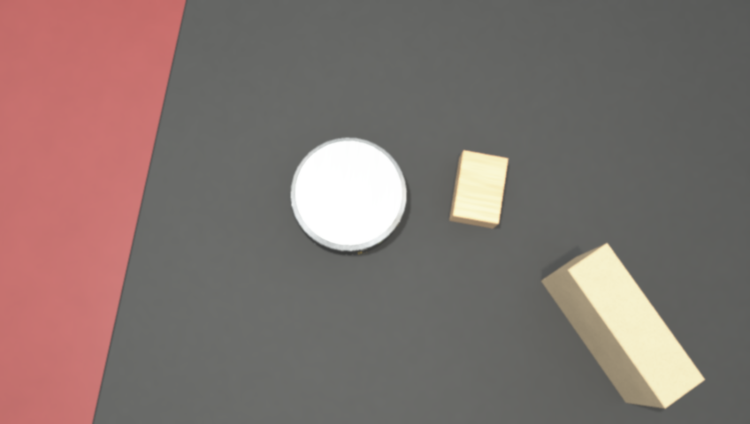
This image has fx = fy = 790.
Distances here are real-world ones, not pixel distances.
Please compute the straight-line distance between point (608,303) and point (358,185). Approx. 193 mm.
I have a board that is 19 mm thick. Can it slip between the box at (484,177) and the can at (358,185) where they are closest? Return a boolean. True
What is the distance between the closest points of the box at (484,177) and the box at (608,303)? Approx. 54 mm.
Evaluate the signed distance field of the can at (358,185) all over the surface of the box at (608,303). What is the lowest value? Approx. 118 mm.
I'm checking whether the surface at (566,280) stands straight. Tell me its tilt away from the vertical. Approx. 0 degrees.
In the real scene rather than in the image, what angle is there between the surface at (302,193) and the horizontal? Approx. 0 degrees.
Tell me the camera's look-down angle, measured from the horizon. Approx. 79 degrees.
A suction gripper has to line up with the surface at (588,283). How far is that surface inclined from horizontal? Approx. 0 degrees.
